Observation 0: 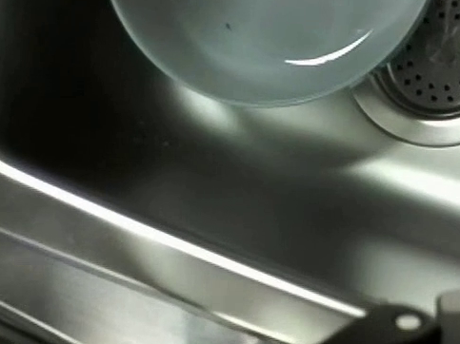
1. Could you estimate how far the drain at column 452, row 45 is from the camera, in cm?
The drain at column 452, row 45 is at a depth of 38.5 centimetres.
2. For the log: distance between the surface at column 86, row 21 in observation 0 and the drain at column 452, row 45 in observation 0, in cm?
Between the surface at column 86, row 21 in observation 0 and the drain at column 452, row 45 in observation 0, the distance is 20.7 centimetres.
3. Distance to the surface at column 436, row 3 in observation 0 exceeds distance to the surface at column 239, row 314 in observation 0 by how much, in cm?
Seen from the camera, the surface at column 436, row 3 in observation 0 lies further off than the surface at column 239, row 314 in observation 0 by about 10.8 centimetres.
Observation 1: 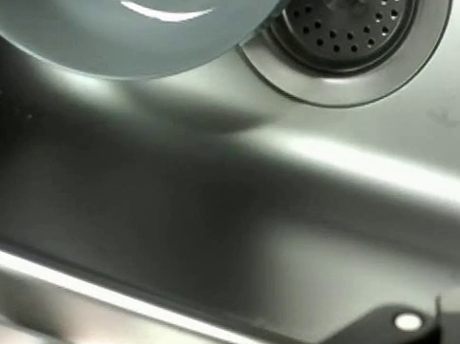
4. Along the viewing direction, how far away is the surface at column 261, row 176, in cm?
The photo places the surface at column 261, row 176 at a depth of 38.2 centimetres.
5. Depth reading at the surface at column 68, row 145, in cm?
The estimated depth of the surface at column 68, row 145 from the camera is 39.1 centimetres.
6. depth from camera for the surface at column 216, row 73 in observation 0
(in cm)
The surface at column 216, row 73 in observation 0 has a depth from the camera of 40.6 centimetres.
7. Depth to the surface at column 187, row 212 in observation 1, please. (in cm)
The surface at column 187, row 212 in observation 1 appears at a camera distance of 38.1 centimetres.
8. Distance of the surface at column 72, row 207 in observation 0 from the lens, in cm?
The scene depth at the surface at column 72, row 207 in observation 0 is 30.9 centimetres.
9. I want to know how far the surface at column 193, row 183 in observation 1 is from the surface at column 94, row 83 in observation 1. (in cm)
The real-world distance between the surface at column 193, row 183 in observation 1 and the surface at column 94, row 83 in observation 1 is approximately 7.3 centimetres.
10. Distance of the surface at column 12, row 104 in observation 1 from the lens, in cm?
The surface at column 12, row 104 in observation 1 sits 39.4 centimetres from the camera.
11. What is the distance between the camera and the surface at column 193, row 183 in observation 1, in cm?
The depth of the surface at column 193, row 183 in observation 1 is 38.6 centimetres.
